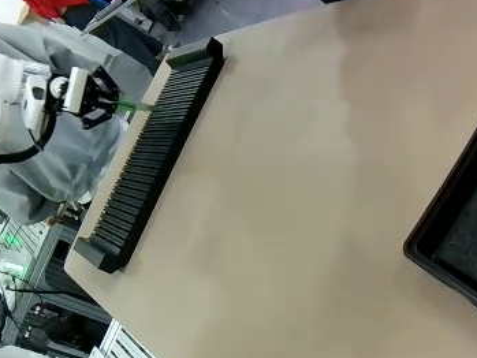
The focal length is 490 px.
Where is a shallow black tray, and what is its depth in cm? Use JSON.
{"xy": [451, 176], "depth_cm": 38.0}
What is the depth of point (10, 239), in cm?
227.7
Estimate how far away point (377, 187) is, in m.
0.483
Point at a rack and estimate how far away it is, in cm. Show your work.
Pixel: (151, 149)
Edges: (95, 265), (206, 41)
Apparent size = sqrt((206 - 95)^2 + (265 - 41)^2) = 250 px
Real size ≈ 47.0 cm
Distance = focal length * real size / apparent size = 490 * 47.0 / 250 = 92.1 cm
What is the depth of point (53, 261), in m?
2.149
